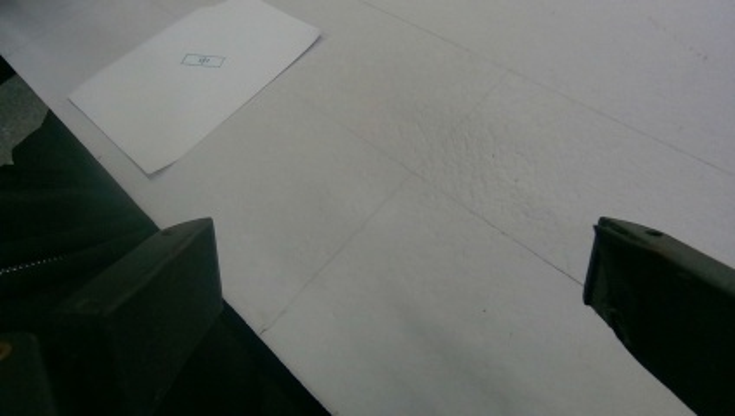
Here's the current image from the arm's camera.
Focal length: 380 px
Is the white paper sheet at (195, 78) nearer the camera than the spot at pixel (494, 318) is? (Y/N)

N.

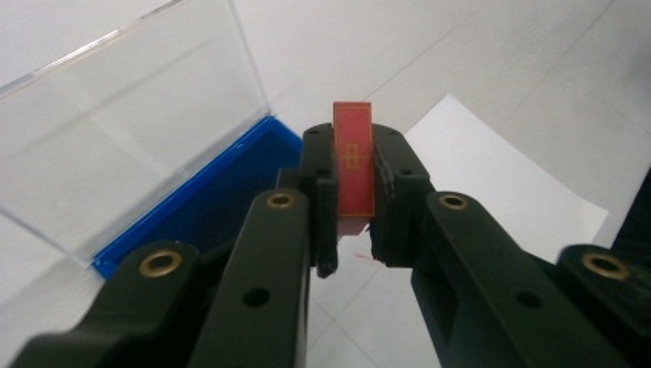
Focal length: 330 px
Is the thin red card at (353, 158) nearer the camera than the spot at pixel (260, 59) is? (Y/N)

Y.

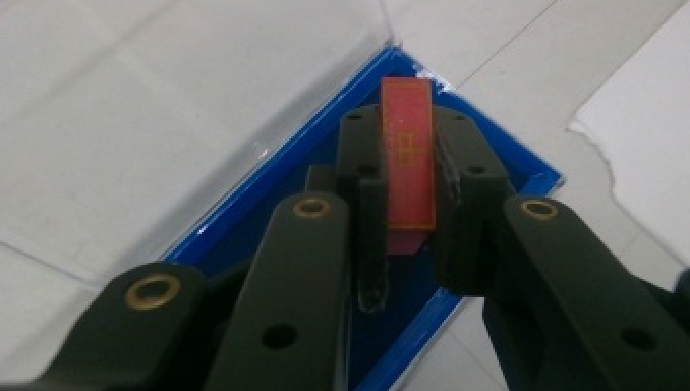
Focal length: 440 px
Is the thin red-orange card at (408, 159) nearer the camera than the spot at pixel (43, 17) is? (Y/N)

Y.

